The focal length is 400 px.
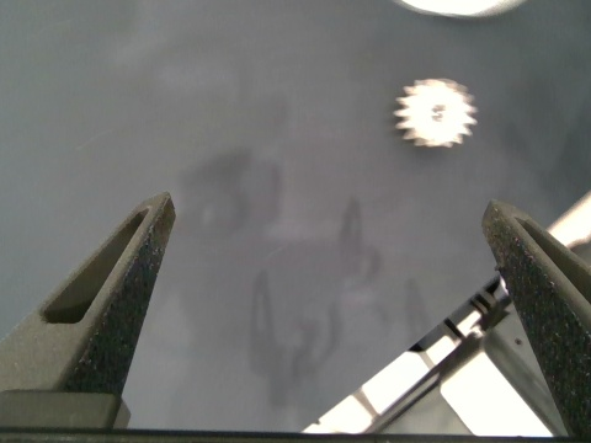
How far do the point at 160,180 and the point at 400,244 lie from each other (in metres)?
0.172

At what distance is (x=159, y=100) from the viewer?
244 mm

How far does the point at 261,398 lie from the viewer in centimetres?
28.8

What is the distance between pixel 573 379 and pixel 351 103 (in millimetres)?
218

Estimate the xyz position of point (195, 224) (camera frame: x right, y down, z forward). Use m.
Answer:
(-0.065, 0.002, 0.260)

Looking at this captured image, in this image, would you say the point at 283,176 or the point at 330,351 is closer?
the point at 283,176

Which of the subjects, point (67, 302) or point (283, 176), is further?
point (283, 176)

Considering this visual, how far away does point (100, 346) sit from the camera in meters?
0.076

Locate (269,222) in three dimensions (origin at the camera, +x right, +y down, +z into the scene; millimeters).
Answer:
(-18, 0, 270)

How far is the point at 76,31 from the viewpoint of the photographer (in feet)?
0.753

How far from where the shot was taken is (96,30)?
231 millimetres

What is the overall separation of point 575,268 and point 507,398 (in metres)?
0.316

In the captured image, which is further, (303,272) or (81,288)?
(303,272)

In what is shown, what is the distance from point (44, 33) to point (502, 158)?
0.312 m

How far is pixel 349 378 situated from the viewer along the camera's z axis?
30.0 centimetres

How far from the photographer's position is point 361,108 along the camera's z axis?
10.63 inches

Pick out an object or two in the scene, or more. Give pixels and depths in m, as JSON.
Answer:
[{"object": "loose gear", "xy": [436, 112], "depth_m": 0.257}]

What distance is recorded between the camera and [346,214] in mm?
280
